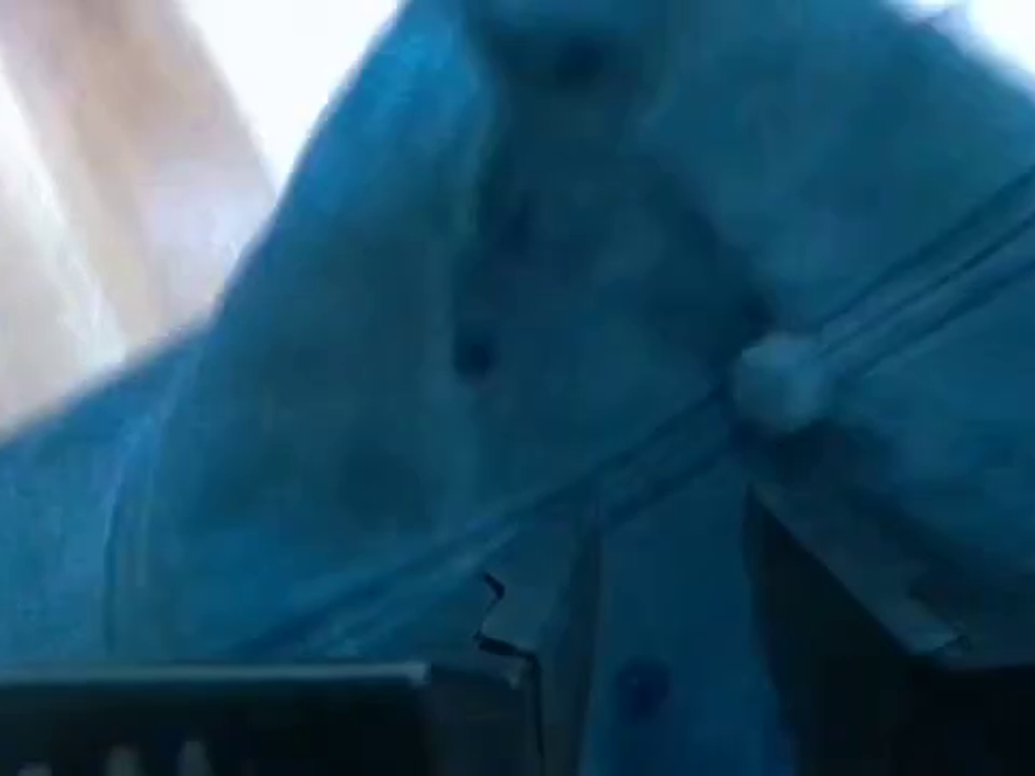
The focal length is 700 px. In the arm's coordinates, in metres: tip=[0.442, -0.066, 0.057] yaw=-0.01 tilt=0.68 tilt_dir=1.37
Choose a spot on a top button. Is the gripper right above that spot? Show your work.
Top button: at (781, 380)
Where the gripper would land: (664, 514)
Offset right in the picture ~ 0.017 m
Offset up in the picture ~ 0.020 m
Picture right, in the arm's axes = (cos(yaw), sin(yaw)) = (cos(-0.01), sin(-0.01)) = (1.000, -0.010)
Picture up, in the arm's axes = (-sin(yaw), cos(yaw)) = (0.010, 1.000)
Move = offset right * picture right + offset up * picture up = 0.017 * (1.000, -0.010) + 0.020 * (0.010, 1.000) = (0.017, 0.020) m
Target = tip + move = (0.442, -0.066) + (0.017, 0.020) = (0.459, -0.046) m
Distance to move = sqrt(0.017**2 + 0.020**2) = 0.026 m
Lined up (within 0.02 m)? 0.026 >= 0.02, so no
